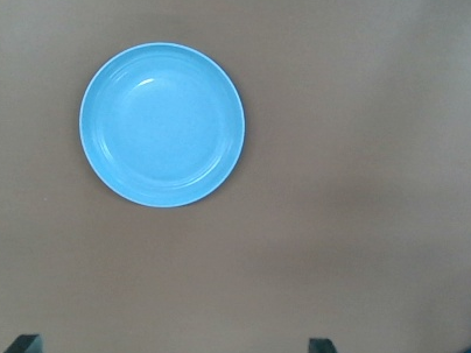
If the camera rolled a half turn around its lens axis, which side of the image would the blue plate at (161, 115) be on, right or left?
right
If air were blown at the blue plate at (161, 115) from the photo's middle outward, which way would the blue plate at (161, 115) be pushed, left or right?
left
